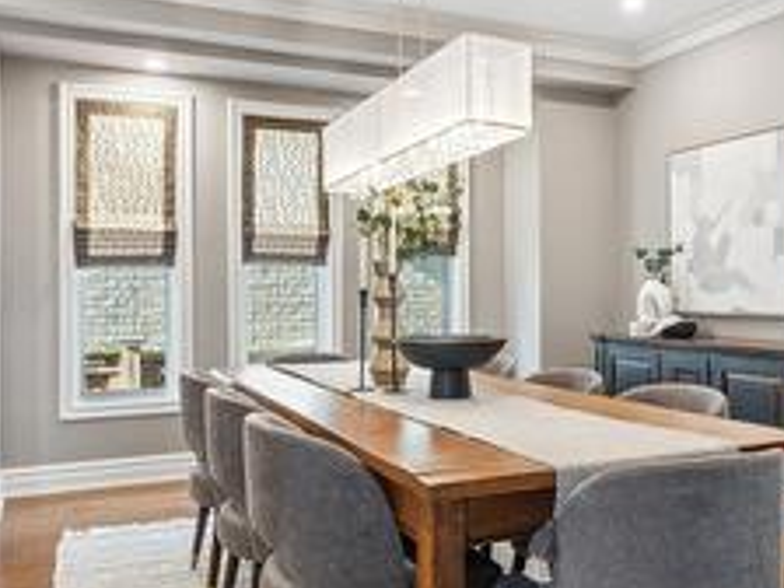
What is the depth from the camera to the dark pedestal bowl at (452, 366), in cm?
274.2
